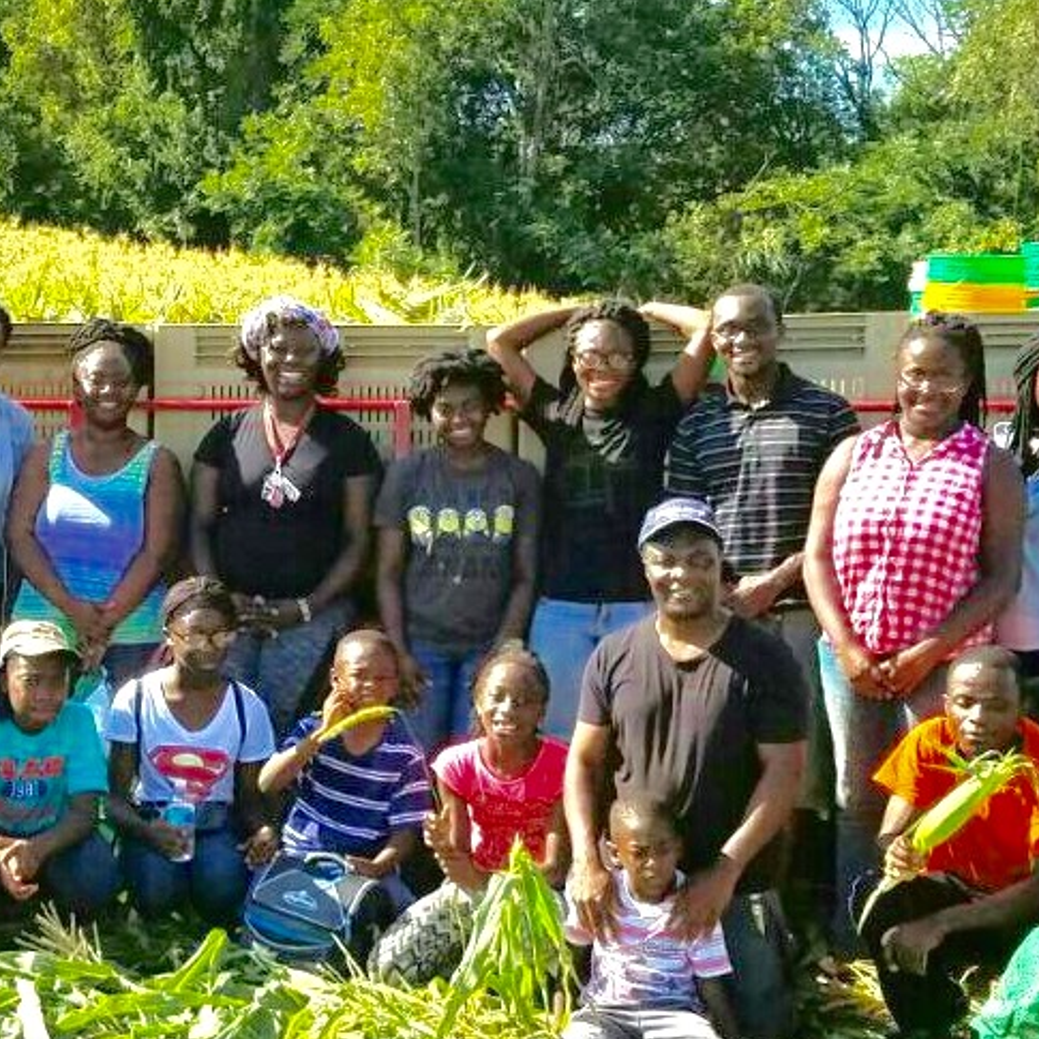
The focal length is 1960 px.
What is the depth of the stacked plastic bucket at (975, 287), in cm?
692.2
